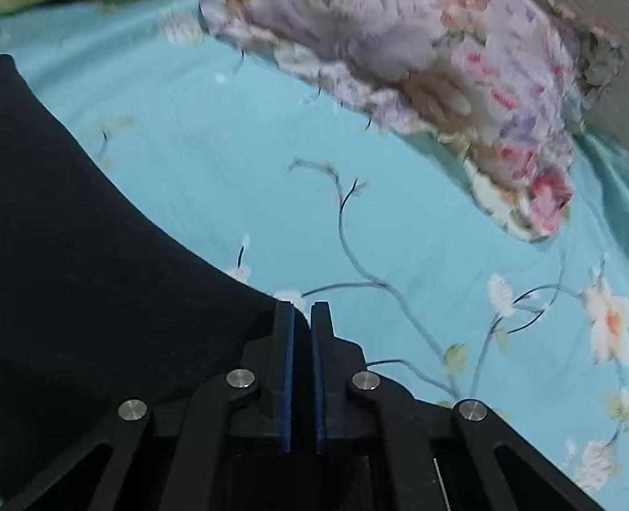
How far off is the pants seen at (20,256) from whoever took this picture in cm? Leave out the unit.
10.5
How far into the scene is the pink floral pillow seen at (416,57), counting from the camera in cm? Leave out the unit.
28.5
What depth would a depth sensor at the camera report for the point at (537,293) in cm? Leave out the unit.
25.2
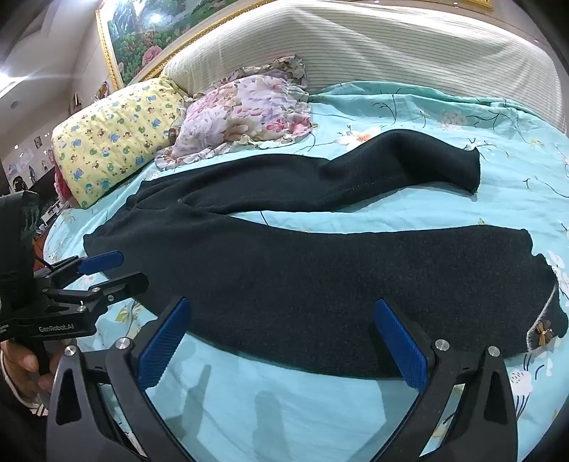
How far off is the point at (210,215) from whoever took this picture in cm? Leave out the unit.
27.8
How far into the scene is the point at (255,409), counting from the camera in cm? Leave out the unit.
10.5
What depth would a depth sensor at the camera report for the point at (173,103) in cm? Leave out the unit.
60.5
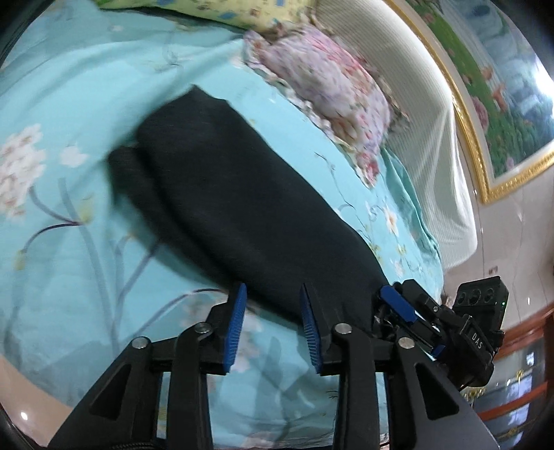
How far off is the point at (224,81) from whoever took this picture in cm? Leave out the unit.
23.3
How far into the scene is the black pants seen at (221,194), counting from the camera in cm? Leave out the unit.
14.0
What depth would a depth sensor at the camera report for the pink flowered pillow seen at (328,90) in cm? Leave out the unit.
36.9
